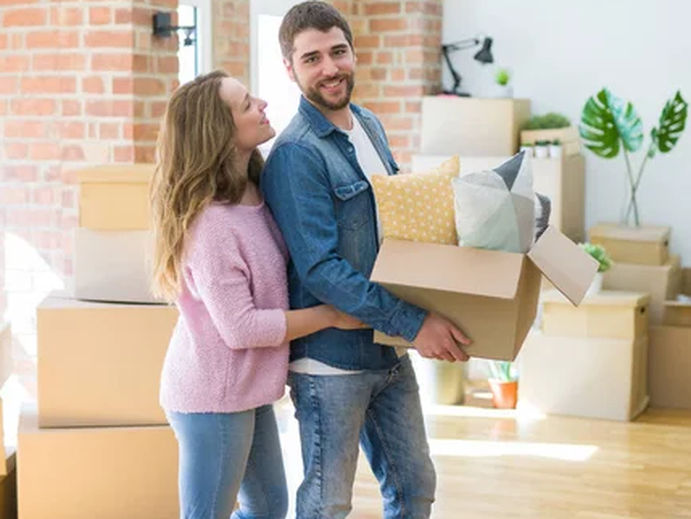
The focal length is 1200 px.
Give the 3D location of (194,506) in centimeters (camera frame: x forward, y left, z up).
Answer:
(246, 31, -51)

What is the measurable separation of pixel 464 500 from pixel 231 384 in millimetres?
1928

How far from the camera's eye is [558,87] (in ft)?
20.6

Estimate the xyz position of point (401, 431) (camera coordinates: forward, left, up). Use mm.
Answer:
(2578, -121, -369)

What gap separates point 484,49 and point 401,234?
4028 millimetres

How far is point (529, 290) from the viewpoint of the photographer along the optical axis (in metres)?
2.44

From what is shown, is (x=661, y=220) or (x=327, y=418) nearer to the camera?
(x=327, y=418)

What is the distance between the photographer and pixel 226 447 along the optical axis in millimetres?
2442

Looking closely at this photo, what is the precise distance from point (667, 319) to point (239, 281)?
3674 mm

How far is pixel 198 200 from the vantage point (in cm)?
239

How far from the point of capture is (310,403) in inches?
97.0

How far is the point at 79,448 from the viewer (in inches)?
141

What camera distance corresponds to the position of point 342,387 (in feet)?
8.02

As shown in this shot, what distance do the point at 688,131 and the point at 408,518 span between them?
155 inches

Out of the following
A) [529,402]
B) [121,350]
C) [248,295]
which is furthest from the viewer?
[529,402]

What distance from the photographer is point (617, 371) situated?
17.4ft

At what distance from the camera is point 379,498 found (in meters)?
4.17

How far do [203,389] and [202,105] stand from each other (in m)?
0.58

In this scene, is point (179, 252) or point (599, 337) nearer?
point (179, 252)

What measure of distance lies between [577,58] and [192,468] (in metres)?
4.33

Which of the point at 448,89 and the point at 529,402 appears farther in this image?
the point at 448,89

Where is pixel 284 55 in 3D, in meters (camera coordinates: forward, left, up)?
(2.50, 0.13, 0.43)

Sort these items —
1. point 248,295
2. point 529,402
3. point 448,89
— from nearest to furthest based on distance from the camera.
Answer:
point 248,295 < point 529,402 < point 448,89
